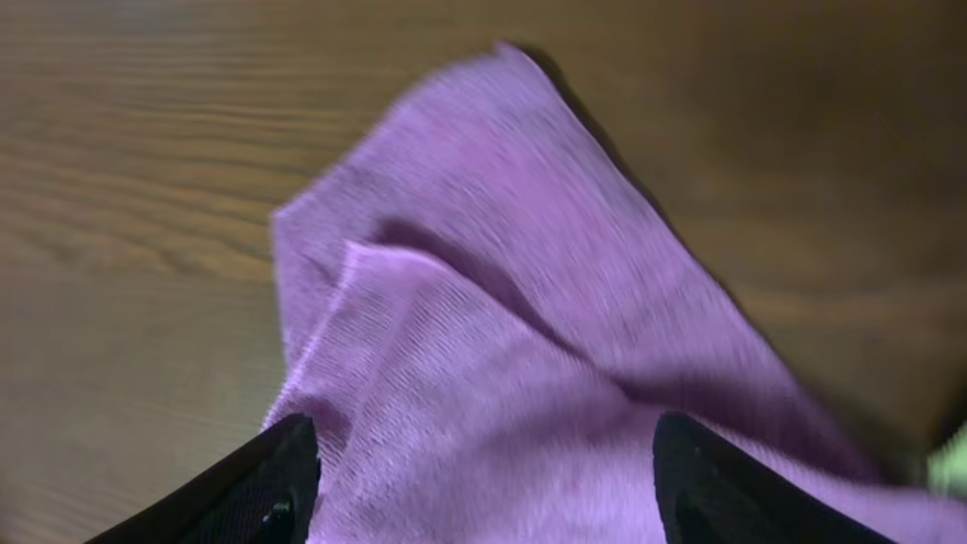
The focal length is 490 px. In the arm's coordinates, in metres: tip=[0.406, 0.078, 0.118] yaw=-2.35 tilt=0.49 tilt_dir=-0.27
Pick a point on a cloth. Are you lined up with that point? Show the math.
Cloth: at (508, 318)
Spot straight below the gripper: (552, 346)
Offset right in the image ≈ -0.020 m
Offset up in the image ≈ 0.012 m
Image right, in the arm's axes = (cos(yaw), sin(yaw)) = (cos(-2.35), sin(-2.35)) = (-0.703, -0.711)
Image up, in the arm's axes = (-sin(yaw), cos(yaw)) = (0.711, -0.703)
Move = offset right · image right + offset up · image up = -0.020 · (-0.703, -0.711) + 0.012 · (0.711, -0.703) = (0.023, 0.006) m
Goal = tip + move = (0.406, 0.078) + (0.023, 0.006) = (0.429, 0.084) m
Distance to move = √(0.023² + 0.006²) = 0.024 m
Lined up (within 0.02 m)? 0.024 ≥ 0.02, so no
